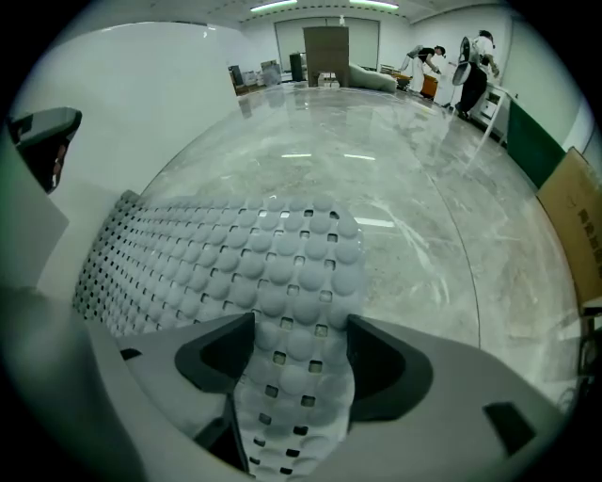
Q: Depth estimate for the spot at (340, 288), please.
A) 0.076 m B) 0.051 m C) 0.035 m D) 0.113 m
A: D
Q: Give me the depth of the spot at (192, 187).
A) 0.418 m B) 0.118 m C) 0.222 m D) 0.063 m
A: C
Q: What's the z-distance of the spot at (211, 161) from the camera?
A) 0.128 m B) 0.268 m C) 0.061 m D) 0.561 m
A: B
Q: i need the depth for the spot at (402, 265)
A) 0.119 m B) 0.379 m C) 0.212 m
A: A
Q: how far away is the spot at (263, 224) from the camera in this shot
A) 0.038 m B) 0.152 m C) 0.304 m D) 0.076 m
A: B
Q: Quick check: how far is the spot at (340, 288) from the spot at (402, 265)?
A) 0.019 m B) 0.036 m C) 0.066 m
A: C
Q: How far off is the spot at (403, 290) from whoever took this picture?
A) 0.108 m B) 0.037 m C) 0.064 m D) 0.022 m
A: A
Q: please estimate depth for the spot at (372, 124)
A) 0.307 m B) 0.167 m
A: A
